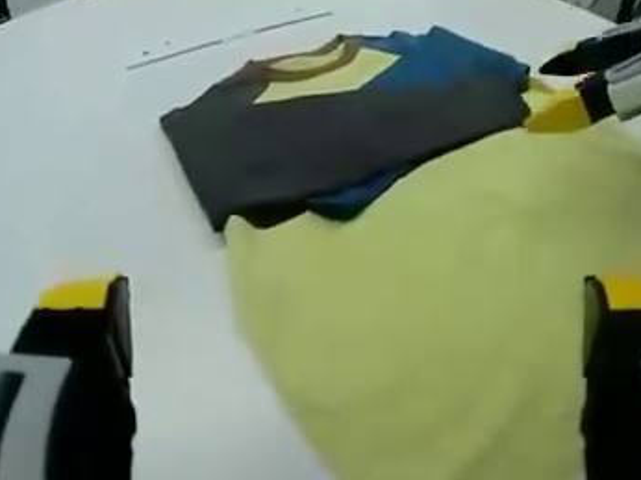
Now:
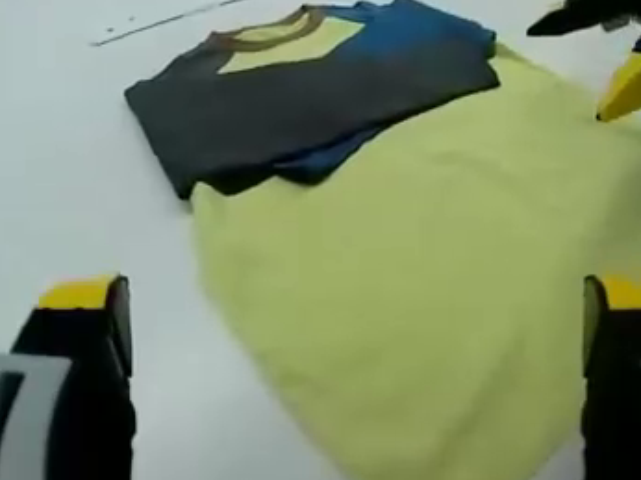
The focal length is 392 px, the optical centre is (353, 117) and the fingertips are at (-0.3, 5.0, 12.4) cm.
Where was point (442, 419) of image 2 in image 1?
[457, 450]
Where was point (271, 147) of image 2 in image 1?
[305, 181]
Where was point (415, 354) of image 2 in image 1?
[437, 389]
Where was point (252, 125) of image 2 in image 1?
[287, 158]
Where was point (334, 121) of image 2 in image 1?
[367, 156]
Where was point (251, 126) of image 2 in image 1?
[285, 160]
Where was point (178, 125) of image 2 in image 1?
[214, 155]
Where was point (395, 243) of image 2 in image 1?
[423, 281]
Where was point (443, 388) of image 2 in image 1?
[461, 420]
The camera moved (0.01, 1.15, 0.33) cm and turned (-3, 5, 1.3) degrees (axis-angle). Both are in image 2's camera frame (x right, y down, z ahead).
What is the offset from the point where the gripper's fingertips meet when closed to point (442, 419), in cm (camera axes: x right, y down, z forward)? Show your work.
In image 1: (457, 450)
Lens distortion: too large to triangulate
Depth by eye ≈ 13.2 cm
Right of the camera ≈ 4.0 cm
Down from the camera ≈ 13.4 cm
From the fingertips = (right, down, depth) - fingertips = (4.0, 13.4, 13.2) - (-0.3, 5.0, 12.4) = (4.3, 8.4, 0.8) cm
Between the fingers? no
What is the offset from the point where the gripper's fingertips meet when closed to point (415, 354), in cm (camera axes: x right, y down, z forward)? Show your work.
In image 1: (437, 389)
Lens distortion: too large to triangulate
Depth by eye ≈ 15.9 cm
Right of the camera ≈ 3.0 cm
Down from the camera ≈ 11.2 cm
From the fingertips = (right, down, depth) - fingertips = (3.0, 11.2, 15.9) - (-0.3, 5.0, 12.4) = (3.3, 6.2, 3.5) cm
Between the fingers? no
